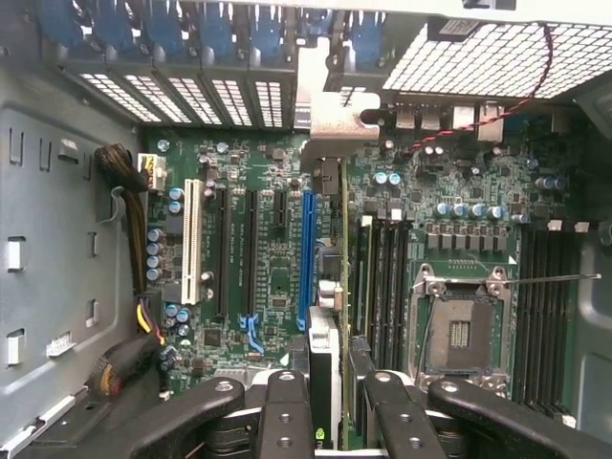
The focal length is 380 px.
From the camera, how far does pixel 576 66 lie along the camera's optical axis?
0.194 m

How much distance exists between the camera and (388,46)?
0.537 ft

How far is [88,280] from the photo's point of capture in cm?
20.6

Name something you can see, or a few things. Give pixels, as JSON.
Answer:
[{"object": "gpu", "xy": [326, 288]}]

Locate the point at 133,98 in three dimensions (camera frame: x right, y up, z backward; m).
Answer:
(-0.094, 0.074, -0.205)

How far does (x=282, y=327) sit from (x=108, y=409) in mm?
121

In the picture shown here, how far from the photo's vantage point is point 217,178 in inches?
10.59

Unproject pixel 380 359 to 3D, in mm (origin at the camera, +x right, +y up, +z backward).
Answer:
(55, -91, -274)

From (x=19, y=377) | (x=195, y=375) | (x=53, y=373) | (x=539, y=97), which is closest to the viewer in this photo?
(x=19, y=377)

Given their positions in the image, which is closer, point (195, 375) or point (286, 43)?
point (286, 43)

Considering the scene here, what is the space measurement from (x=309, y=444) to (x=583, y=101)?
0.260 metres

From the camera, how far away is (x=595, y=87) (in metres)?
0.215

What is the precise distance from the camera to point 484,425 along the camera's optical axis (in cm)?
9.0

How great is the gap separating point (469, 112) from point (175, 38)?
18.9 centimetres

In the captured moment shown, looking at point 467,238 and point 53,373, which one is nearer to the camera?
point 53,373

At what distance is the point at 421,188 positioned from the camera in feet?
0.906

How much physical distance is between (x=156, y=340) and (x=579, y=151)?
0.326 meters

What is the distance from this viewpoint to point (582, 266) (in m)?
0.283
